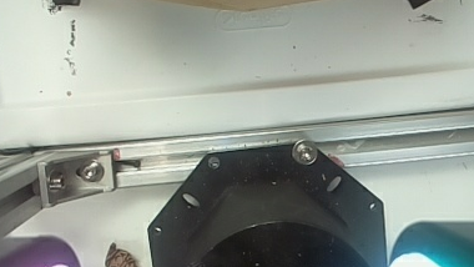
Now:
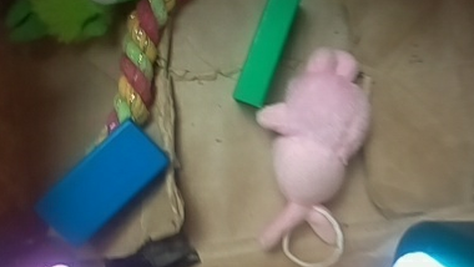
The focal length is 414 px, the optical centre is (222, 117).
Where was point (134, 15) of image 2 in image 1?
out of view
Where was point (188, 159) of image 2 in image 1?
out of view
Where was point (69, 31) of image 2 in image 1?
out of view
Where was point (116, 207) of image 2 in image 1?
out of view
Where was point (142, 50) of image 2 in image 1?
out of view
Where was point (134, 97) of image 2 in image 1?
out of view
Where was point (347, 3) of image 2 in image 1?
out of view
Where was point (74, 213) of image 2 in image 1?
out of view
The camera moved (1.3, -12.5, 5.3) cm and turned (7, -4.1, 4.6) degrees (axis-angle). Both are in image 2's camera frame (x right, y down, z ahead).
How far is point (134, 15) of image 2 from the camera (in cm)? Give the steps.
Same point in image 1: out of view, so can't triangulate
Estimated depth ≈ 21.5 cm
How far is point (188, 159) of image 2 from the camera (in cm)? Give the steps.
Same point in image 1: out of view, so can't triangulate
Estimated depth ≈ 22.6 cm
